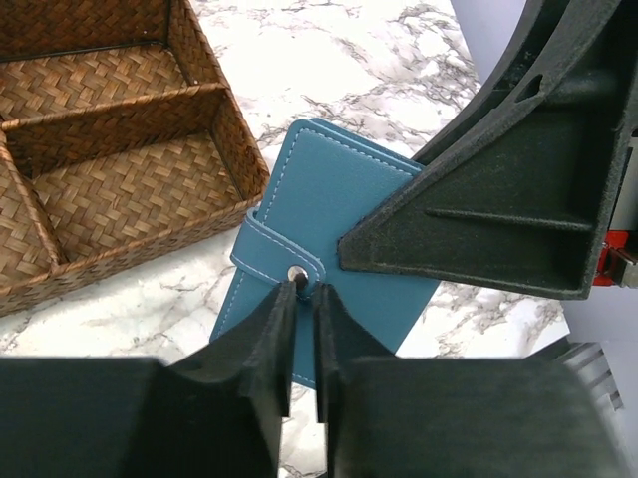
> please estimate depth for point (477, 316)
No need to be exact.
It's roughly 46 centimeters from the lens.
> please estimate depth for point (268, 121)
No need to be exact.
It's roughly 40 centimeters from the lens.
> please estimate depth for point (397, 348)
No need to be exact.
It's roughly 16 centimeters from the lens.
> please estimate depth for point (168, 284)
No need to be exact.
It's roughly 32 centimeters from the lens.
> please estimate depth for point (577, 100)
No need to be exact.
It's roughly 11 centimeters from the lens.
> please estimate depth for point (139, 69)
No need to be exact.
It's roughly 35 centimeters from the lens.
